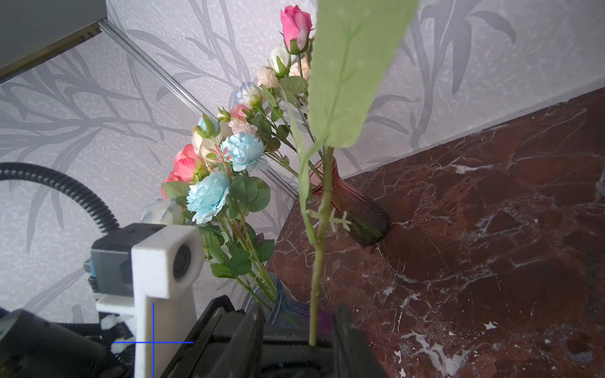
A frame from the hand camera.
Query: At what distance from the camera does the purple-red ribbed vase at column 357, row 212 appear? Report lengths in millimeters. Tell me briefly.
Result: Depth: 487 mm.
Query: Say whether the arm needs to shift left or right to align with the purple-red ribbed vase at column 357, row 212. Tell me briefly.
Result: Right!
